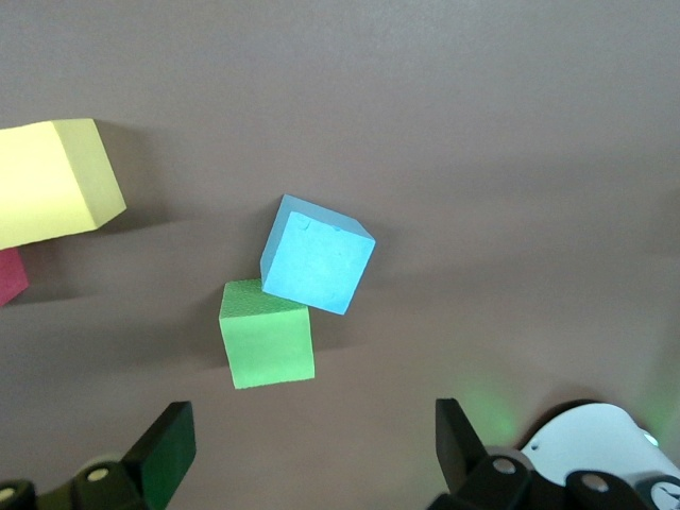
If you push the pink block located at (13, 275) sideways from its left side, as seen from the camera, does it move toward the gripper or away from the gripper?

toward the gripper

Sweeping your eyes left to right across the picture, which one do you see second, the light-blue cube located at (317, 250) or the yellow block located at (60, 190)?

the light-blue cube

From the camera's view, to catch the green block located at (266, 328) before it topples sideways into the yellow block located at (60, 190), put the support on its left or right side?

left

If we want the light-blue cube located at (317, 250) and the pink block located at (13, 275) less likely to touch, which way should the pink block located at (13, 275) be nudged sideways in the picture, right or left?

left

